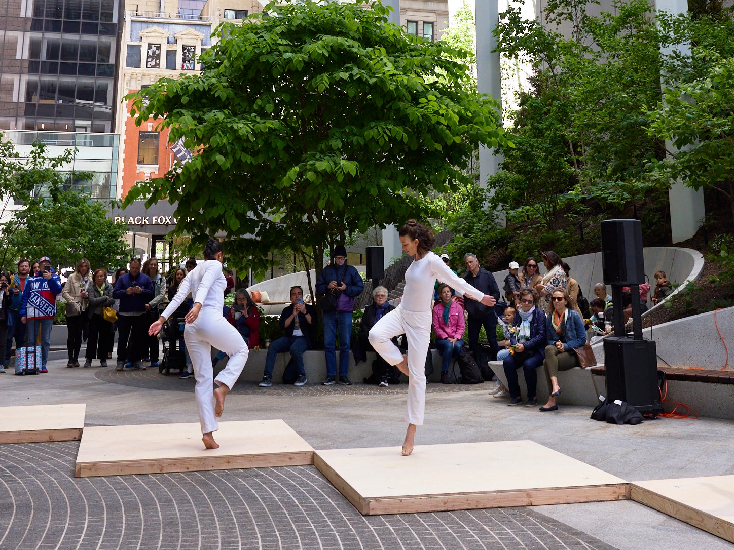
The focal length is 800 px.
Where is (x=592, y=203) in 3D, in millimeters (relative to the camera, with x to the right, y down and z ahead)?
(6128, -1936, 21473)

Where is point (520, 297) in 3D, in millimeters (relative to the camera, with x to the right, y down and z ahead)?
(2163, 316, 11167)

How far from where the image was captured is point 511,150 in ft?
64.4

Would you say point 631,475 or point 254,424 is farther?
point 254,424

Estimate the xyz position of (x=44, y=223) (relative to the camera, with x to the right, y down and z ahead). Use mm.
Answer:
(-7516, -1220, 18988)

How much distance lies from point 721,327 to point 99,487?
7537 millimetres

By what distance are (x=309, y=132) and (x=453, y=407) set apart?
5515mm

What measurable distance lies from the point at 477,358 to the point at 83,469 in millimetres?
8400

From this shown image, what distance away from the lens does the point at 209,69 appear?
13630mm

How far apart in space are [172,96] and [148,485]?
8.06 m

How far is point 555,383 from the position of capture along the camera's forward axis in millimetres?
10330

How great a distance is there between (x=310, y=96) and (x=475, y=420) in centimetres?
657

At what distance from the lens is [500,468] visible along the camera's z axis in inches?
240

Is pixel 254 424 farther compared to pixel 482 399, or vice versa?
pixel 482 399

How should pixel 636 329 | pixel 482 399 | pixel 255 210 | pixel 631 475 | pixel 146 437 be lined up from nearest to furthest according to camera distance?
1. pixel 631 475
2. pixel 146 437
3. pixel 636 329
4. pixel 482 399
5. pixel 255 210

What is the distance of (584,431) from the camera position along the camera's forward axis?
8497 mm

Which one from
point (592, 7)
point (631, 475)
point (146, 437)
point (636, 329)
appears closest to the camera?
point (631, 475)

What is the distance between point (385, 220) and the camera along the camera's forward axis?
1335 centimetres

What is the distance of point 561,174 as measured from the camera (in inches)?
769

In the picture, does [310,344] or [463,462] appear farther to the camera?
[310,344]

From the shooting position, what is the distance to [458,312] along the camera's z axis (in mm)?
12970

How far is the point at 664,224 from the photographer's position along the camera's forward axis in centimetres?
1795

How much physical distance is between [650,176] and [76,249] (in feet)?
78.2
